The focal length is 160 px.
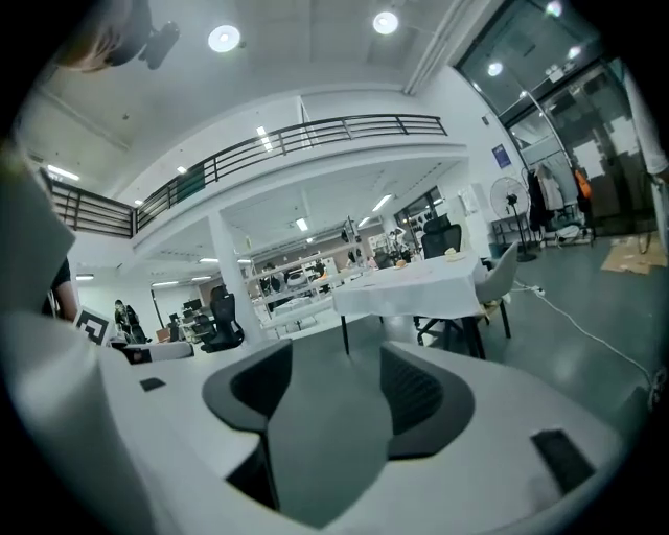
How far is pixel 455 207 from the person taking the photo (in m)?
3.433

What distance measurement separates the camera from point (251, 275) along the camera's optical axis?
2447 mm

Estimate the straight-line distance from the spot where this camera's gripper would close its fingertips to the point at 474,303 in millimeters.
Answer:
836

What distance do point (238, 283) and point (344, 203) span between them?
3.695 m

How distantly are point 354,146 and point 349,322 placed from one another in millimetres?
2985

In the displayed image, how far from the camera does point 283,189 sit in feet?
8.109

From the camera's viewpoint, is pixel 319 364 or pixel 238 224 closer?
pixel 319 364

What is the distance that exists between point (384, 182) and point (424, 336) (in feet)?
12.194

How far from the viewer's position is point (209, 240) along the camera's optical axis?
3454mm

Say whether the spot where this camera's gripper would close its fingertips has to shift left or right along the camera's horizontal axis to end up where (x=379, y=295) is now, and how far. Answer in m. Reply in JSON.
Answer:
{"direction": "right", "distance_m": 0.313}

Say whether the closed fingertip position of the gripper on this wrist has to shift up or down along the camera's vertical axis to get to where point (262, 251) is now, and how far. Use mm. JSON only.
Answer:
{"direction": "up", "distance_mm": 251}

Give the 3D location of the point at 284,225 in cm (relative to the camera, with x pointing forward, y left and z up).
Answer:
(472.0, 158.1, 115.8)

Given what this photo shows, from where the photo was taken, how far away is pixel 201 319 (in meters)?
2.288

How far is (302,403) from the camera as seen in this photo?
0.980 m

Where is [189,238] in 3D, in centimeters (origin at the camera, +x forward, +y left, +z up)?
(274.9, 325.9, 52.2)

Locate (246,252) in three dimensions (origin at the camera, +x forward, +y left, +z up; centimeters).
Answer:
(239.8, 147.9, 16.2)

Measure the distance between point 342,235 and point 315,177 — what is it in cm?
124.9

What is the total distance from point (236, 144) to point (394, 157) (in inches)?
123.35

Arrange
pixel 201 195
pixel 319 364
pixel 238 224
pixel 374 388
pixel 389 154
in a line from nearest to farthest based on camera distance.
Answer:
pixel 374 388, pixel 319 364, pixel 201 195, pixel 389 154, pixel 238 224

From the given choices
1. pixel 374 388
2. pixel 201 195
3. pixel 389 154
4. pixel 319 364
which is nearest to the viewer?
pixel 374 388

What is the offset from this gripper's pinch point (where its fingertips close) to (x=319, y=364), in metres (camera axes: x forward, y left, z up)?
(1.418, 0.167, -1.057)

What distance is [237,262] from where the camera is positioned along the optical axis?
2422mm

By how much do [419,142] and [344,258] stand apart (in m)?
5.828

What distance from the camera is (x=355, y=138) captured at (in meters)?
2.629

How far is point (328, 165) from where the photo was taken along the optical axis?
2394 millimetres

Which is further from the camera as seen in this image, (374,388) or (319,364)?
(319,364)

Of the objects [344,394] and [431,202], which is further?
[431,202]
